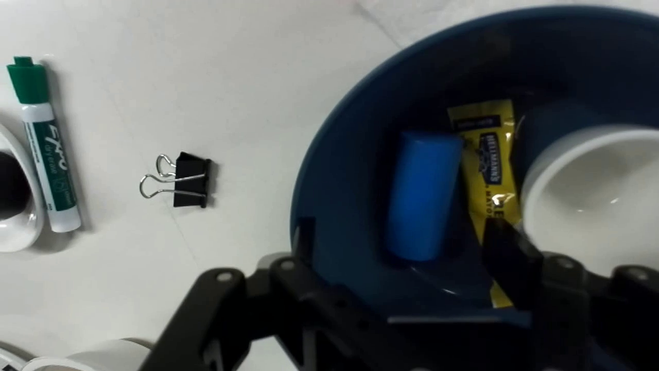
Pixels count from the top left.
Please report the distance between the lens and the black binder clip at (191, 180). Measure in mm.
236 mm

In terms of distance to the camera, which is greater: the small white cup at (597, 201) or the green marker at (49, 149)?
the green marker

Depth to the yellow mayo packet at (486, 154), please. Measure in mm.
178 mm

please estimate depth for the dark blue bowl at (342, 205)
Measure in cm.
18.4 cm

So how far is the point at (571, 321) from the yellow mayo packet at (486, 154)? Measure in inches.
4.1 in

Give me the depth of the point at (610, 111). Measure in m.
0.161 m

